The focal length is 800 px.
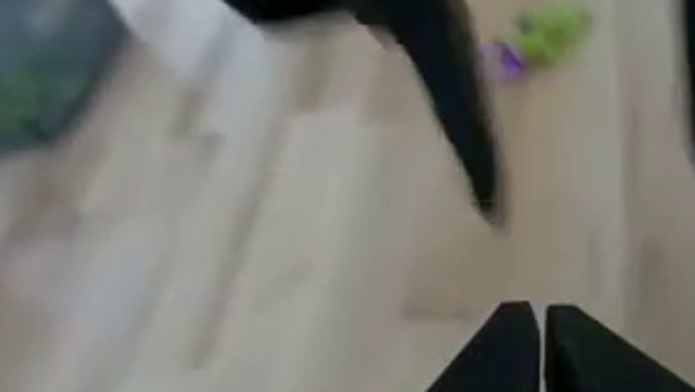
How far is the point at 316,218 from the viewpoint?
381 millimetres

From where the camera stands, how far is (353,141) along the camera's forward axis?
407 mm

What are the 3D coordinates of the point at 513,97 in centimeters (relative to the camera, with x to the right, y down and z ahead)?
(8.0, -4.7, 37.5)

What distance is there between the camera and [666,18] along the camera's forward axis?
36.4 centimetres

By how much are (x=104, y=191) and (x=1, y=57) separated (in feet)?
0.350

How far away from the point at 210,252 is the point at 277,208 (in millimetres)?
38

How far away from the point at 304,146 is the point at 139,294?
108mm

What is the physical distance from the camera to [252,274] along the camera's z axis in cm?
37.5

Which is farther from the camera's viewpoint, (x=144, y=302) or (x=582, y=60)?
(x=144, y=302)

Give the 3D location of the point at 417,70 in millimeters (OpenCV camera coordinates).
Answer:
(17, -29, 186)

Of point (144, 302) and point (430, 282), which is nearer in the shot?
point (430, 282)

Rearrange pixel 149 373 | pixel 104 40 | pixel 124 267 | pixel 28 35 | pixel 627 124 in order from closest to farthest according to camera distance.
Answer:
pixel 627 124 < pixel 149 373 < pixel 124 267 < pixel 28 35 < pixel 104 40

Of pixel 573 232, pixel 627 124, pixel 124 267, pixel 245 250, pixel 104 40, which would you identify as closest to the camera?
pixel 573 232

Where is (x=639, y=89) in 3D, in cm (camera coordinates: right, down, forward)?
(13.0, -4.7, 34.1)

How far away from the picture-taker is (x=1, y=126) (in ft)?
1.778

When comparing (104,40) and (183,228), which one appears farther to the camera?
(104,40)

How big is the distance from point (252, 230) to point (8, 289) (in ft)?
0.487

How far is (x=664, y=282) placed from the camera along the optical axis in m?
0.274

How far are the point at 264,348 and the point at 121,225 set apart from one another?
0.472ft

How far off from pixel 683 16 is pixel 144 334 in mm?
291

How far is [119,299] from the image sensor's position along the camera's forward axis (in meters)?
0.407

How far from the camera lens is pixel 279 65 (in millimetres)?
485

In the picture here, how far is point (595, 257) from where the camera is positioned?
0.294m
